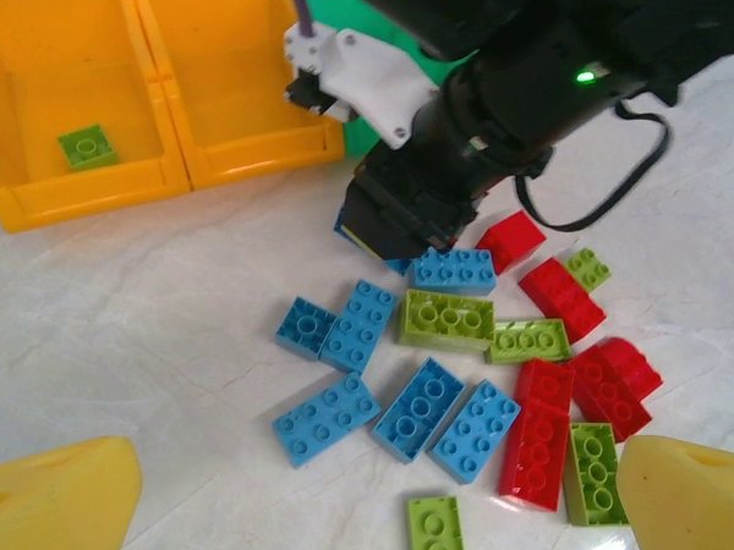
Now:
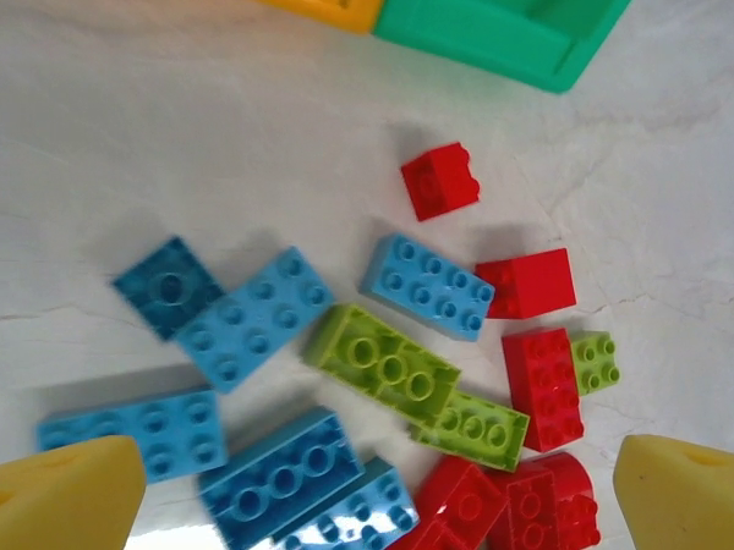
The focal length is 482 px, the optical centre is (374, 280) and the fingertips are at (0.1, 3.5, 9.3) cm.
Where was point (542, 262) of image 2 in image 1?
[510, 222]
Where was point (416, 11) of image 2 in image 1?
[361, 133]
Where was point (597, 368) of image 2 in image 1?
[590, 270]
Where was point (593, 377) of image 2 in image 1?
[589, 275]
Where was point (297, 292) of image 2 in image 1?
[374, 300]
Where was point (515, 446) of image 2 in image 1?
[563, 341]
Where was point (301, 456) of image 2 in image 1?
[424, 389]
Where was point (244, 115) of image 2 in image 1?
[300, 229]
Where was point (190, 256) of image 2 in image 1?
[309, 304]
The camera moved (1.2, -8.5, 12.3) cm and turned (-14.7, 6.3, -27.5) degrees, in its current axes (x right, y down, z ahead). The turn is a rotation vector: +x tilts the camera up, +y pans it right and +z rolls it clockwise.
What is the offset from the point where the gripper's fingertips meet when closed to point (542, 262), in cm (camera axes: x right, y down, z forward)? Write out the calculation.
Same point in image 1: (510, 222)
Lens distortion: small
With the camera's turn undone = (510, 222) rotated by (14.7, -6.3, 27.5) degrees = (502, 159)
Disparity in y = 159 − 262 = -103 px
Pixels from centre = 159 − 280 = -121 px
Depth = (focal length × move down − pixels from centre × move ahead) / disparity = (482 × (-8.5) − (-121) × 12.3) / (-103) = (-4097 − (-1488.3)) / (-103) = -2608.7 / (-103) = 25.3 cm
Right of the camera = (x − centre x) × depth / focal length = (542 − 374) × 25.3 / 482 = 8.8 cm
Down from the camera = (y − centre y) × depth / focal length = (262 − 280) × 25.3 / 482 = -0.9 cm
From the fingertips = (right, down, depth) − fingertips = (8.8, -0.9, 25.3) − (0.1, 3.5, 9.3) = (8.7, -4.4, 16.0) cm
Is that point where the fingertips would close? no
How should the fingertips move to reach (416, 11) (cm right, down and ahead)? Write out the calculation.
Same point in image 1: (361, 133)
Lens distortion: small
With the camera's turn undone = (361, 133) rotated by (14.7, -6.3, 27.5) degrees = (415, -13)
Disparity in y = -13 − 11 = -24 px
Pixels from centre = -13 − 280 = -293 px
Depth = (focal length × move down − pixels from centre × move ahead) / disparity = (482 × (-8.5) − (-293) × 12.3) / (-24) = (-4097 − (-3603.9)) / (-24) = -493.1 / (-24) = 20.5 cm
Right of the camera = (x − centre x) × depth / focal length = (416 − 374) × 20.5 / 482 = 1.8 cm
Down from the camera = (y − centre y) × depth / focal length = (11 − 280) × 20.5 / 482 = -11.4 cm
From the fingertips = (right, down, depth) − fingertips = (1.8, -11.4, 20.5) − (0.1, 3.5, 9.3) = (1.7, -14.9, 11.2) cm
Is that point where the fingertips would close? no
